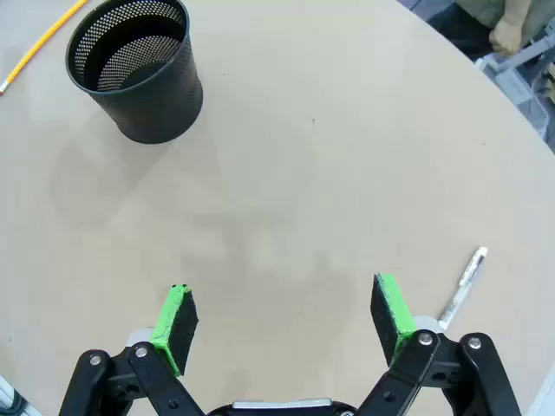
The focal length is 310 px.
Tell me: the spot at pixel (502, 390) or the spot at pixel (280, 35), which is nearer the camera? Use a full sentence. Between the spot at pixel (502, 390) and the spot at pixel (280, 35), the one more in the foreground is the spot at pixel (502, 390).
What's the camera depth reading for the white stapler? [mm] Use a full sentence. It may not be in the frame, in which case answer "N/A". N/A
Point to the holder. It may not be in the frame, in which case answer "N/A". (138, 70)
From the camera's point of view, is the spot at pixel (29, 189) or the silver-grey pen farther away? Use a full sentence. It may not be in the frame, in which case answer "N/A". Seen from the camera, of the silver-grey pen and the spot at pixel (29, 189) the further one is the silver-grey pen.
